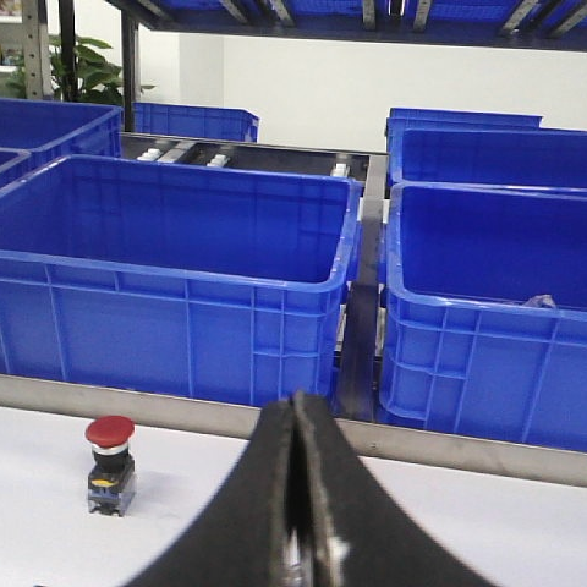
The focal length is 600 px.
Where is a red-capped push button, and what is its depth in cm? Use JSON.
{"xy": [109, 431], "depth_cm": 49.1}
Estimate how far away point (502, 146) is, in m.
1.041
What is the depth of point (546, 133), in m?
1.025
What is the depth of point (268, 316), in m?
0.562
